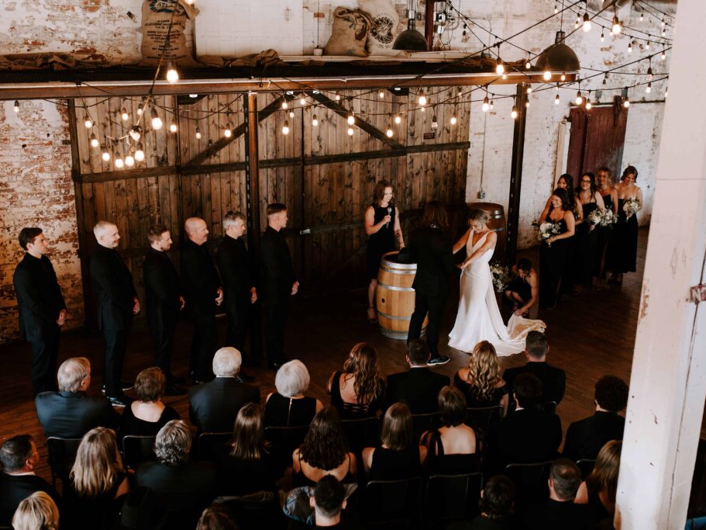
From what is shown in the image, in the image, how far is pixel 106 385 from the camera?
274 inches

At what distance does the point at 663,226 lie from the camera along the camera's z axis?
12.6ft

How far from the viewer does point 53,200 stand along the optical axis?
26.6 feet

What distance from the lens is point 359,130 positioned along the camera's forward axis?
10047 mm

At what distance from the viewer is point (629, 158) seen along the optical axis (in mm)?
13409

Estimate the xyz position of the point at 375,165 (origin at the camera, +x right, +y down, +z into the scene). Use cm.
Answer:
(30, -132, 1025)

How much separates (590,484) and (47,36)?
6538 mm

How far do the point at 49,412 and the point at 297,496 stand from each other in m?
1.93

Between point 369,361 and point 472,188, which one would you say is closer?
point 369,361

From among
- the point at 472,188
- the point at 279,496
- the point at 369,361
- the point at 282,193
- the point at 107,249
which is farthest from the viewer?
the point at 472,188

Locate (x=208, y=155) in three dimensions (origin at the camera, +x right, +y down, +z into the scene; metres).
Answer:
(-1.66, -1.25, 8.85)

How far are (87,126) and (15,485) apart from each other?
15.2 feet

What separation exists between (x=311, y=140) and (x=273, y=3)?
5.50 ft

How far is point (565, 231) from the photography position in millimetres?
9440

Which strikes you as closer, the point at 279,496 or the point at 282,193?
the point at 279,496

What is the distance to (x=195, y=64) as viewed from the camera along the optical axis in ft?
27.8

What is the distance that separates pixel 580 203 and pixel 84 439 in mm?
7312

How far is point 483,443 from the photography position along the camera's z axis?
5286 mm

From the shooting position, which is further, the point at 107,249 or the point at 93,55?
the point at 93,55

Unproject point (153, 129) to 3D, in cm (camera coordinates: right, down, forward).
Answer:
(-220, -150, 857)

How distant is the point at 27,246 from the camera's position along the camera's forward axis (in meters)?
6.55

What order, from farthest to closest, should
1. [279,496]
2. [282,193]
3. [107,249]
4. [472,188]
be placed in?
[472,188] > [282,193] > [107,249] > [279,496]

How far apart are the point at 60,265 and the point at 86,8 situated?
8.76 ft
